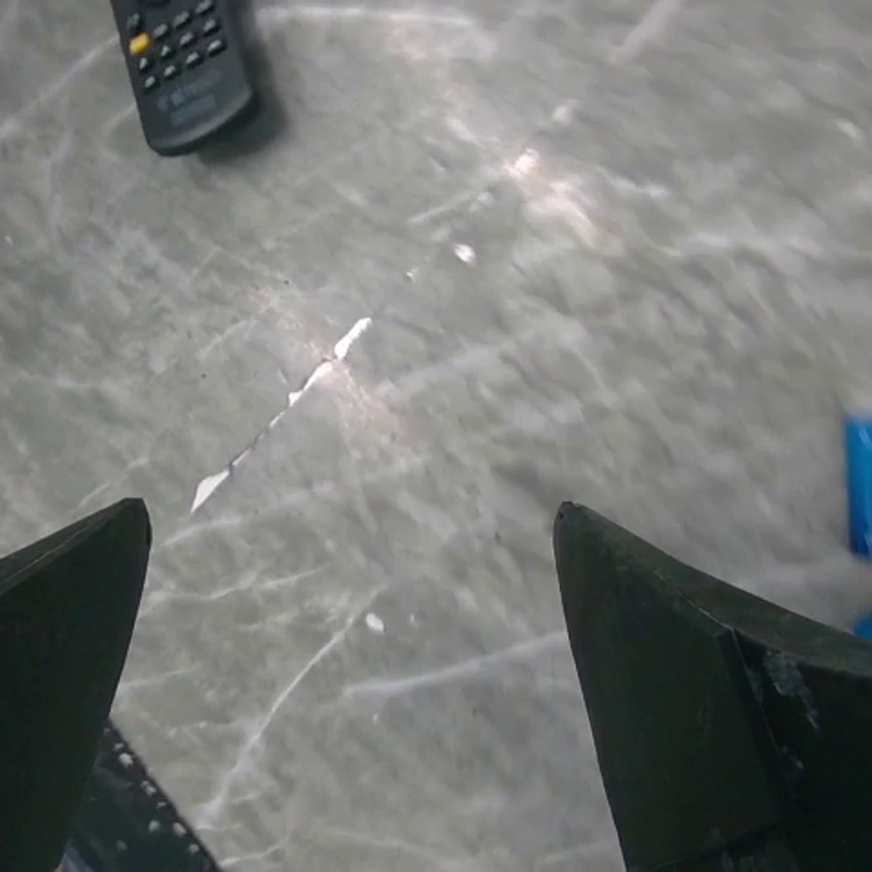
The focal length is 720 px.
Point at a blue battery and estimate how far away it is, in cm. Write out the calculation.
Position in the image: (865, 436)
Edges: (864, 412), (870, 557)
Span in the image = sqrt((870 - 864)**2 + (557 - 412)**2) = 145 px
True span ~ 4.4 cm
Depth = focal length * true span / span in the image = 720 * 4.4 / 145 = 21.8 cm
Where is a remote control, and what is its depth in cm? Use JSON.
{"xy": [184, 44], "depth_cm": 25.5}
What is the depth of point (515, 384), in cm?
25.2
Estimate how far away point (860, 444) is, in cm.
21.3
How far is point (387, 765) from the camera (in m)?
0.279
